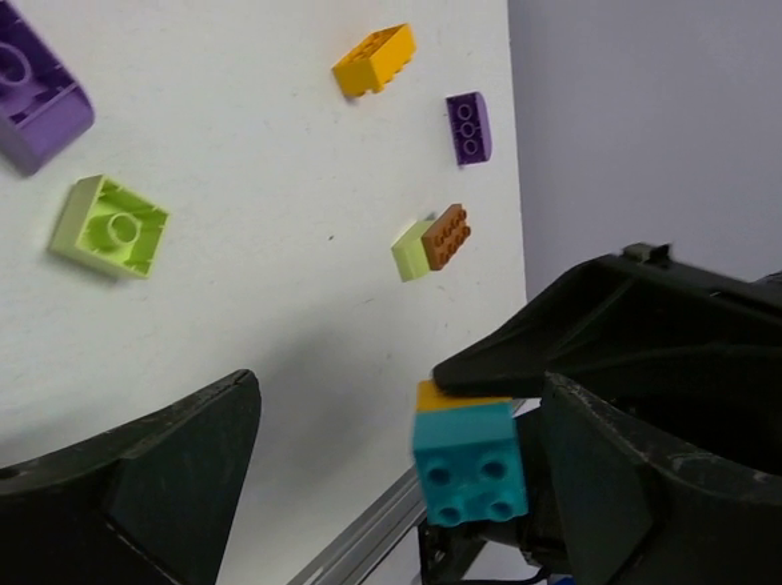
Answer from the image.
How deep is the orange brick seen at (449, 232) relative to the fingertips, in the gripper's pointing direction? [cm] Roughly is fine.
26
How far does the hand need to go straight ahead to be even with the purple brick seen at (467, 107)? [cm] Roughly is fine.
38
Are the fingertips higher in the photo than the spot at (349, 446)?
yes
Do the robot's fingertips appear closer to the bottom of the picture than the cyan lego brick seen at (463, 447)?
no
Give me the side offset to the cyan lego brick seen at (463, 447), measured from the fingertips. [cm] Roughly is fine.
2 to the right
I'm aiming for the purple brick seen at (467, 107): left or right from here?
right
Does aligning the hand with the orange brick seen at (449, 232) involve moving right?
yes
